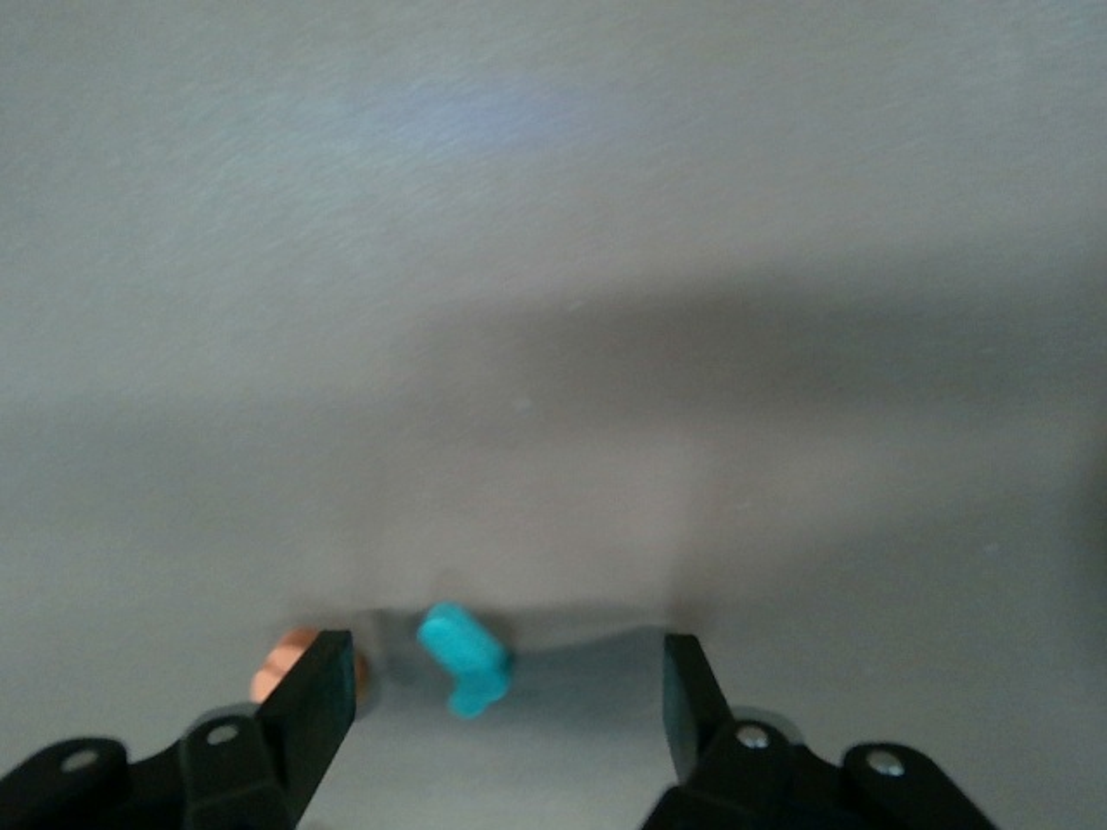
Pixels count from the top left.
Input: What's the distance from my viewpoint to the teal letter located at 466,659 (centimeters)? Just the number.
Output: 15.2
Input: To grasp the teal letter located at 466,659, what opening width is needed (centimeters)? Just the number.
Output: 1.5
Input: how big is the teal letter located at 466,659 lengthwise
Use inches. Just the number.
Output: 1.0
